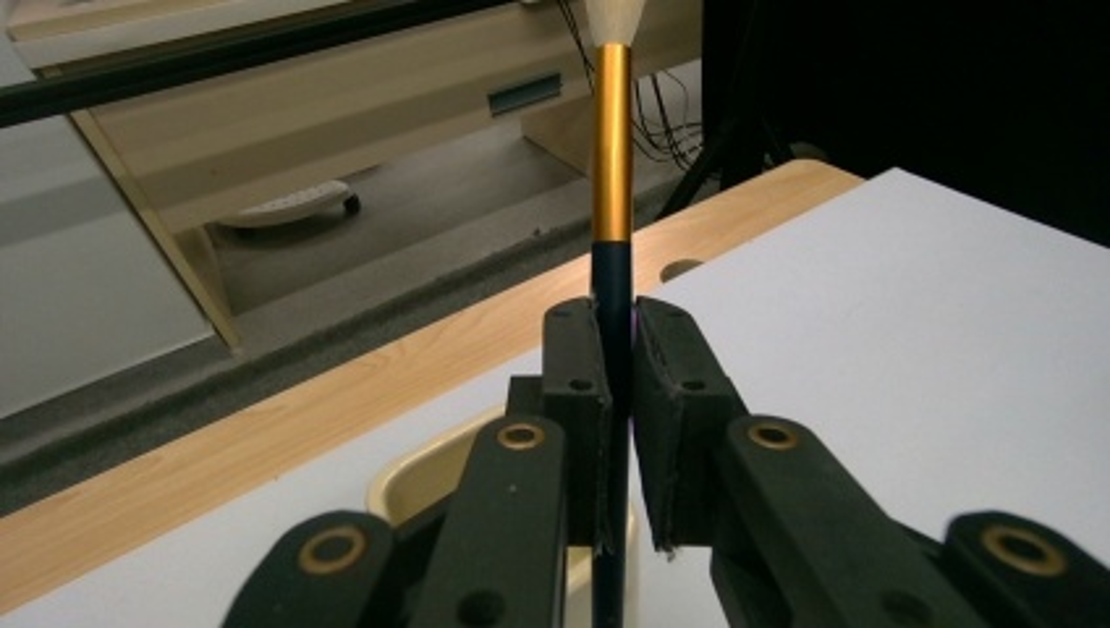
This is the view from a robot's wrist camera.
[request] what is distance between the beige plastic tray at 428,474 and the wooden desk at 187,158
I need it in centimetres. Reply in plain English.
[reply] About 121.2 cm apart.
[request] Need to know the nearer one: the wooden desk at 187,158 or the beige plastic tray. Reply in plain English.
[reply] Should be the beige plastic tray.
